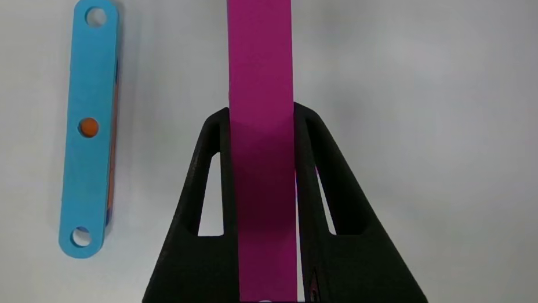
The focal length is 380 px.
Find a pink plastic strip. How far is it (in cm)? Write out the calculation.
Position in the image: (260, 40)
Edge pixels: (229, 112), (293, 111)
Apparent size = sqrt((293 - 229)^2 + (112 - 111)^2) = 64 px
Real size: about 2.0 cm
Depth = focal length * real size / apparent size = 380 * 2.0 / 64 = 11.9 cm
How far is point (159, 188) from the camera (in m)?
0.187
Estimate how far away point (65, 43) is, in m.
0.184
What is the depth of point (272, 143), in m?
0.122
